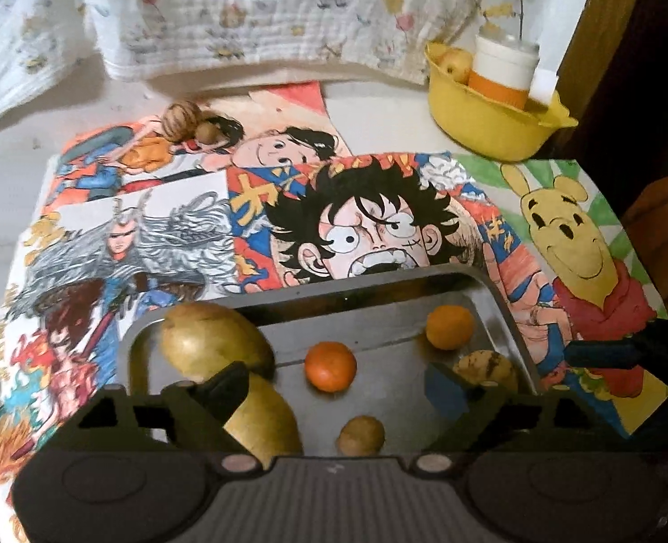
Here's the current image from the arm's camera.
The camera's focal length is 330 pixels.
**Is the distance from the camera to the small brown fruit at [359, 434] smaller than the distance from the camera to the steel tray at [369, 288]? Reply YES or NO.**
YES

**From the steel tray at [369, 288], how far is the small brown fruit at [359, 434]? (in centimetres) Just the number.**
11.3

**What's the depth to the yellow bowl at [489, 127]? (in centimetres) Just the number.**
33.7

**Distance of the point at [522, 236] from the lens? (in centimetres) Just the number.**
32.0

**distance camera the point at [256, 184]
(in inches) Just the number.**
12.5

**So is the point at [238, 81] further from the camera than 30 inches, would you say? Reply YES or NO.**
NO

